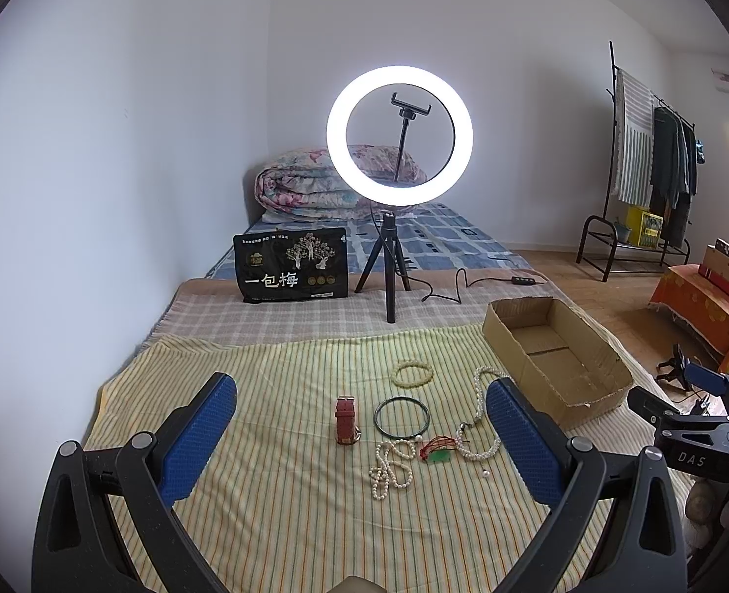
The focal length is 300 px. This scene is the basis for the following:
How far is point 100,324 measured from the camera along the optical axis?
340 millimetres

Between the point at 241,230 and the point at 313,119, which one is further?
the point at 313,119

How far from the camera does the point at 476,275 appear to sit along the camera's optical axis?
0.738 metres

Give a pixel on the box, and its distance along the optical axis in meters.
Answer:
(558, 359), 0.431 meters

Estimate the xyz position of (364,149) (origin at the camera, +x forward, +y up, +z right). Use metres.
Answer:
(1.154, 0.609, 0.002)

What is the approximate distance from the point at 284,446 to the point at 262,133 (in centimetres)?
154.0

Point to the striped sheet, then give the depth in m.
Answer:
[258, 497], 0.248 m

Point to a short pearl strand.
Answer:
(392, 467)

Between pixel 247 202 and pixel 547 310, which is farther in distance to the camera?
pixel 247 202

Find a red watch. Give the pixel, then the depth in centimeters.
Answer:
[345, 420], 30.1 centimeters

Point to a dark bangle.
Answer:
[401, 417]

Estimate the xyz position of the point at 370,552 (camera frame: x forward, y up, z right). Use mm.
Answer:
(204, -236, 7)

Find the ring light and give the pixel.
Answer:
(400, 137)

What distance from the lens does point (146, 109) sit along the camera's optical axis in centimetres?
39.7

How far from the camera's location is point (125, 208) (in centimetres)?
40.0

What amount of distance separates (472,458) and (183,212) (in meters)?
0.771

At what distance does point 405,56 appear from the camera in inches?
51.05

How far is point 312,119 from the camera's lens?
144.1 centimetres

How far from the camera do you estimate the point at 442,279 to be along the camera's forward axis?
711mm

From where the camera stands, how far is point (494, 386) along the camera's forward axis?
9.8 centimetres

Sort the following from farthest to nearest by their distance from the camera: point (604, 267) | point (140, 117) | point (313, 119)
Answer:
point (604, 267) > point (313, 119) > point (140, 117)

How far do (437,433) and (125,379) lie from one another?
464 mm

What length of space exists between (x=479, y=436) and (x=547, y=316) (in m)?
0.317
